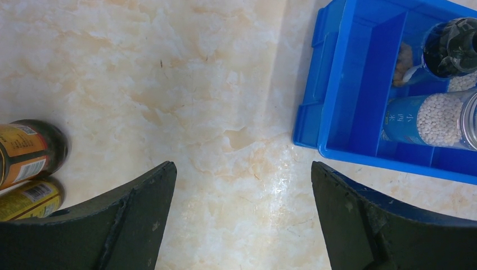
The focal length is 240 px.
Quick one: depth of the dark bottle at (34, 142)? (in mm) Approximately 227 millimeters.
am i left of the dark bottle at (34, 142) no
how far ahead along the gripper direction is the blue tray at (361, 28)
(in mm) 254 millimeters more.
does the gripper need to shift left to line up with the blue tray at (361, 28) no
